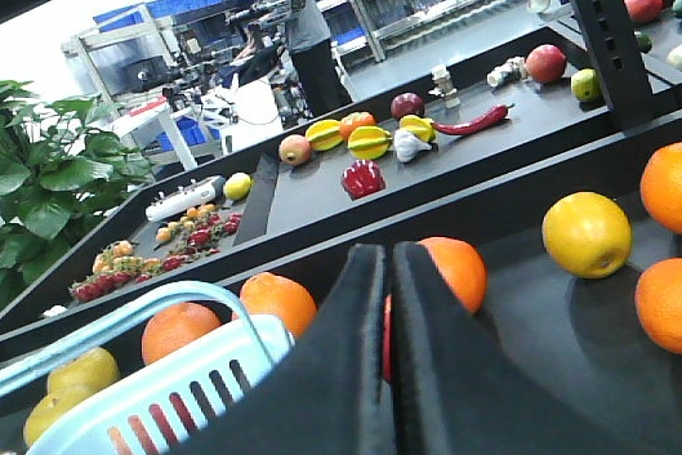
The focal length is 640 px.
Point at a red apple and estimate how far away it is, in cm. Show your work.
Location: (408, 103)
Opposite edges: (390, 107), (424, 103)
Size in the image = sqrt((424 - 390)**2 + (107 - 103)**2) = 34 px
Real size ~ 7.5 cm
Depth = focal length * real size / size in the image = 640 * 7.5 / 34 = 141.2 cm
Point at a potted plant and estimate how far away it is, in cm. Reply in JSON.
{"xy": [53, 172], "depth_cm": 223.2}
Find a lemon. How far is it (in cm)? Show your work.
Location: (585, 228)
Opposite edges: (586, 192), (586, 277)
Size in the image = 277 - 192 = 85 px
Real size ~ 8.2 cm
Depth = focal length * real size / size in the image = 640 * 8.2 / 85 = 61.7 cm
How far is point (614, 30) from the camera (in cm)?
75.2
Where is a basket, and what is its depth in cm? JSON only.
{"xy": [150, 410], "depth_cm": 49.8}
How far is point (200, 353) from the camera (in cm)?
50.5
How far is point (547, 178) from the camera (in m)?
0.775
